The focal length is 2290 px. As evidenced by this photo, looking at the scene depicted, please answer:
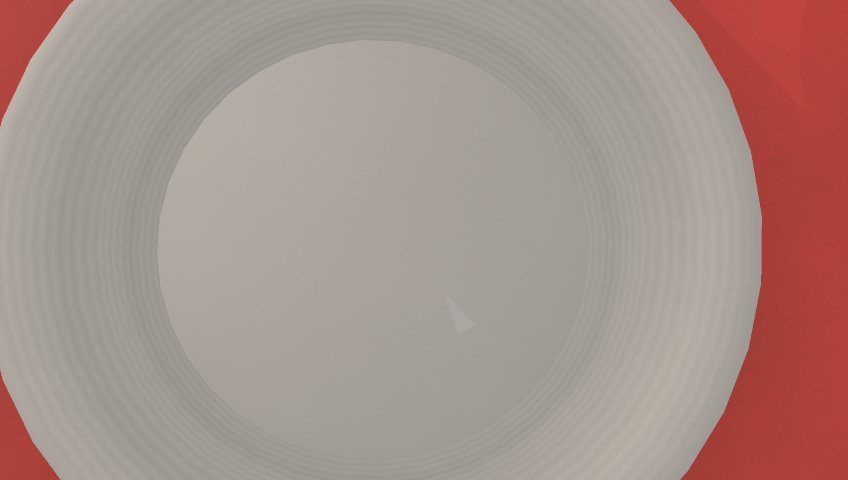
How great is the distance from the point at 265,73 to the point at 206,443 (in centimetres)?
8.0

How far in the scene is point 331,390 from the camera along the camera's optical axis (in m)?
0.472

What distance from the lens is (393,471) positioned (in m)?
0.467

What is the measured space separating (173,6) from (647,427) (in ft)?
0.434

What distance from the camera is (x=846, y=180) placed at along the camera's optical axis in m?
0.486

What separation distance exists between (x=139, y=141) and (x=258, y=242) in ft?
0.107

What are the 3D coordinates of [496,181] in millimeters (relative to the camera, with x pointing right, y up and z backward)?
(15, 12, -482)

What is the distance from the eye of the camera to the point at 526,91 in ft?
1.593

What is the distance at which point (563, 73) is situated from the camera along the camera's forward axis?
483mm

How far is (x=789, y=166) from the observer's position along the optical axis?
0.487m

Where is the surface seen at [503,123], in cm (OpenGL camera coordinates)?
(1.7, 2.5, -48.5)

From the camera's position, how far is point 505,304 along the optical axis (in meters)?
0.476

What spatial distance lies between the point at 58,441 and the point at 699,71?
15.1cm

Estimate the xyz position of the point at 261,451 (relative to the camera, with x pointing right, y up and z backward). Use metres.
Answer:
(-0.033, -0.043, -0.467)

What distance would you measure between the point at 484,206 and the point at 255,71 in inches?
2.23

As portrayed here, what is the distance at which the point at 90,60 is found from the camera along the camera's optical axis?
478mm

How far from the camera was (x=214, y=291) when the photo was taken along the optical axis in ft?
1.563

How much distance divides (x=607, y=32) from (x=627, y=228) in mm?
42
